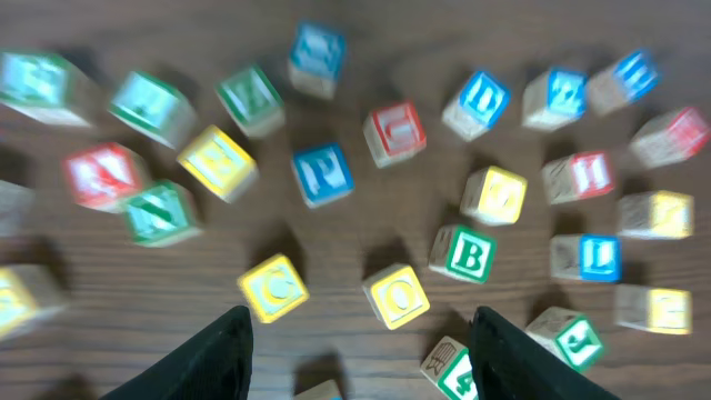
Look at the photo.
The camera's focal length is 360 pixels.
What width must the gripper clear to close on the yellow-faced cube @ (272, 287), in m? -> 0.031 metres.
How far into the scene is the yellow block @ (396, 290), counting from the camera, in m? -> 0.223 metres.
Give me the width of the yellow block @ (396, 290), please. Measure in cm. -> 2.9 centimetres.
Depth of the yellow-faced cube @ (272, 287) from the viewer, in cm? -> 21.1 centimetres.
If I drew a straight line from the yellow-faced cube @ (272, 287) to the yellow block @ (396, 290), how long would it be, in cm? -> 7.4 centimetres.
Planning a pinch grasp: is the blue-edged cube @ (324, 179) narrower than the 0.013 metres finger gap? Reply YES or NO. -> NO.
